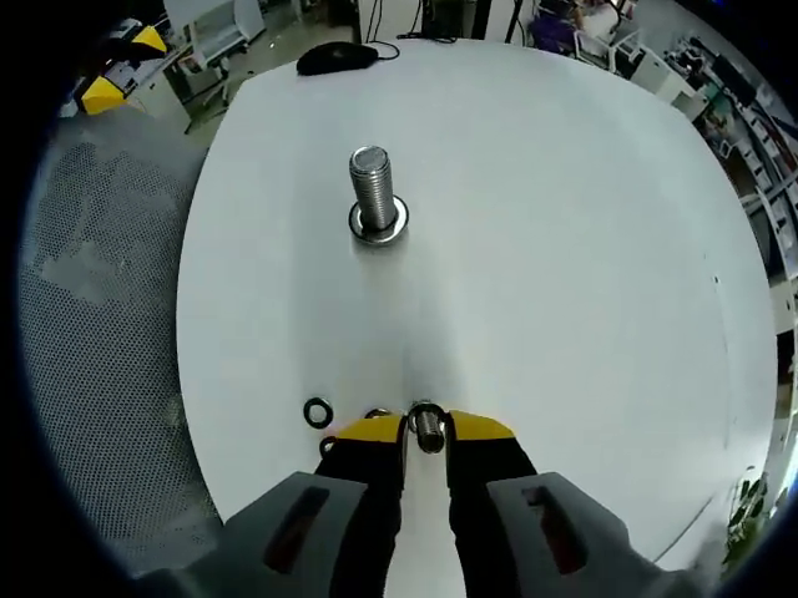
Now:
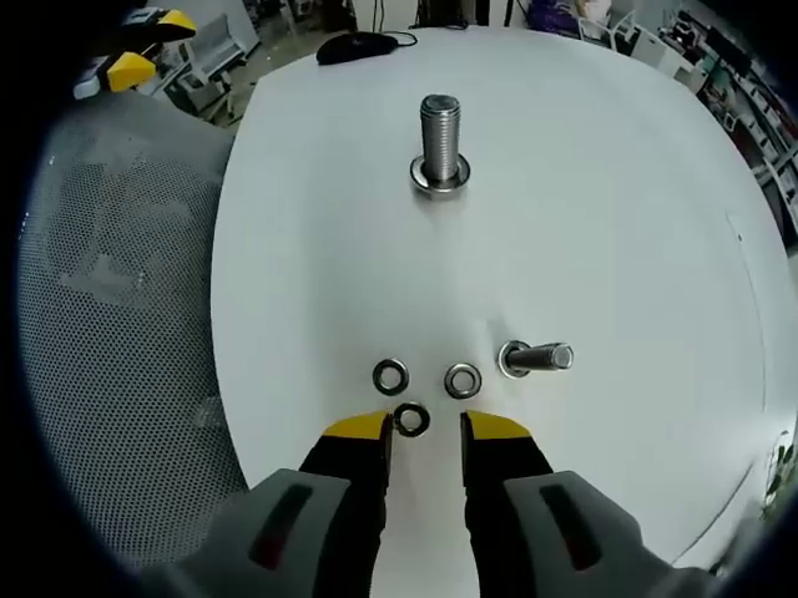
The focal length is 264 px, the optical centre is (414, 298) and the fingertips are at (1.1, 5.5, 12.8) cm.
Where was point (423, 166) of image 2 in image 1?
[361, 214]
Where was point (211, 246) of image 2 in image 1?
[179, 257]
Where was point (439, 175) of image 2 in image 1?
[374, 225]
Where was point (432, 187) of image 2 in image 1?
[367, 236]
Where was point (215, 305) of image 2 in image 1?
[179, 314]
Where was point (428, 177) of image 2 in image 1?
[364, 226]
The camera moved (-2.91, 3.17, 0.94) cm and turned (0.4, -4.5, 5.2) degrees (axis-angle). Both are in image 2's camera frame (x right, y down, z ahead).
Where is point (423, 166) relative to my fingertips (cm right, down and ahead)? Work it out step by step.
Match in image 1: (361, 214)
Lens distortion: too large to triangulate
Depth ~ 14.7 cm
Right of the camera ~ 0.6 cm
Down from the camera ~ -8.1 cm
Offset = (right, down, depth) - fingertips = (0.6, -8.1, 14.7) - (1.1, 5.5, 12.8) = (-0.5, -13.6, 1.9) cm
Between the fingers? no
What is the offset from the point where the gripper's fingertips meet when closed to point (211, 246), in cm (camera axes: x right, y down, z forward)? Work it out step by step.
Match in image 1: (179, 257)
Lens distortion: too large to triangulate
Depth ~ 18.8 cm
Right of the camera ~ -18.8 cm
Down from the camera ~ -4.9 cm
Offset = (right, down, depth) - fingertips = (-18.8, -4.9, 18.8) - (1.1, 5.5, 12.8) = (-19.9, -10.4, 6.0) cm
Between the fingers? no
